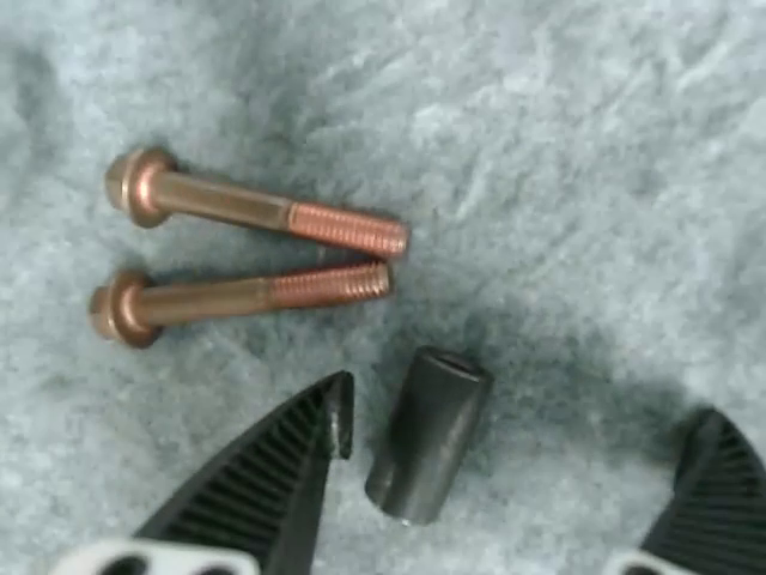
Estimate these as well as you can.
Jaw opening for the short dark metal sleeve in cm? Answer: It's about 1.8 centimetres across.
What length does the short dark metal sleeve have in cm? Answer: It comes to about 3.9 centimetres.
